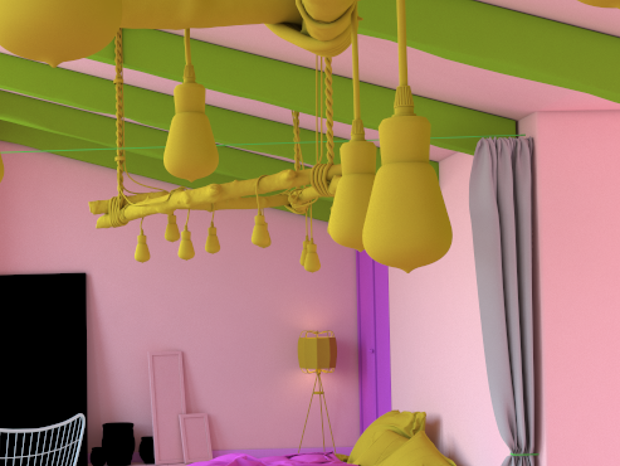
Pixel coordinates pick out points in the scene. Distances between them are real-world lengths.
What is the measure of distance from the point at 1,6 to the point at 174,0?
1.22 meters

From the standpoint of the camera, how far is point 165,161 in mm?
2028

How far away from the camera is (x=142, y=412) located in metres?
12.7

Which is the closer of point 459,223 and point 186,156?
point 186,156

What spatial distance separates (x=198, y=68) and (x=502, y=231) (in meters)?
2.23

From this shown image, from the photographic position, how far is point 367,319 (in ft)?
41.6

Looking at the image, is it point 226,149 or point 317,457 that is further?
point 226,149

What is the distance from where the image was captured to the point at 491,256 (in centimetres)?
731

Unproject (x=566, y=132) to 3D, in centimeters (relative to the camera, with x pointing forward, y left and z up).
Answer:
(734, -161, 62)

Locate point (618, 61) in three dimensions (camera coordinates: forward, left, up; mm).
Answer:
(5618, -1464, 817)

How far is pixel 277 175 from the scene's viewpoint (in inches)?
251

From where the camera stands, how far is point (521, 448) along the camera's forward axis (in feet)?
24.0

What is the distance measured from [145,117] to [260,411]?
4.81 metres

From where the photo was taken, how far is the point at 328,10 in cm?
176

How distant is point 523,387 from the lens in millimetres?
7343

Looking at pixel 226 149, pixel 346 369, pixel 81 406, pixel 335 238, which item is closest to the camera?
pixel 335 238

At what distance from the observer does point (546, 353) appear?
7.22m

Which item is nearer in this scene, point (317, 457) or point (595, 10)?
point (595, 10)

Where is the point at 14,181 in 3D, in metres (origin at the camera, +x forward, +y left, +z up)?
(12.69, 3.42, 0.60)

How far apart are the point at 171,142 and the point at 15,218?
36.4 feet

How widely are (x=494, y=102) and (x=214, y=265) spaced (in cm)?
620

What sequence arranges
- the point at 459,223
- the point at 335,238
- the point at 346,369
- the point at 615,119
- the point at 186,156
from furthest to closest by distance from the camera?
the point at 346,369
the point at 459,223
the point at 615,119
the point at 186,156
the point at 335,238

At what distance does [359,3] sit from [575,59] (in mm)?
1075
